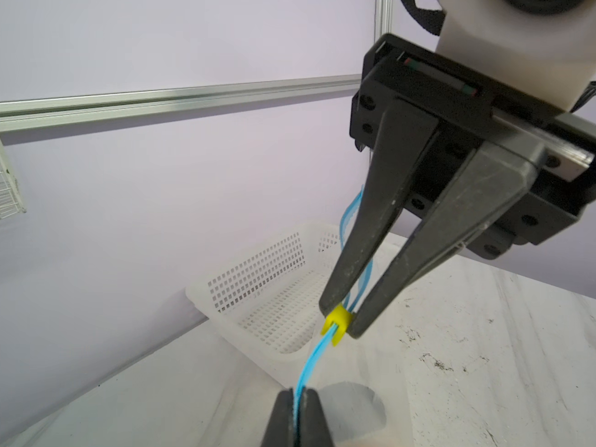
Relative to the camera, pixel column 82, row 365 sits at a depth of 19.5 inches.
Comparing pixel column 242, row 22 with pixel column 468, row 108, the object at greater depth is pixel column 242, row 22.
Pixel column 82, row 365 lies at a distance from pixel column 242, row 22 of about 23.7 inches.
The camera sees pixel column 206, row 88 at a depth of 20.0 inches.
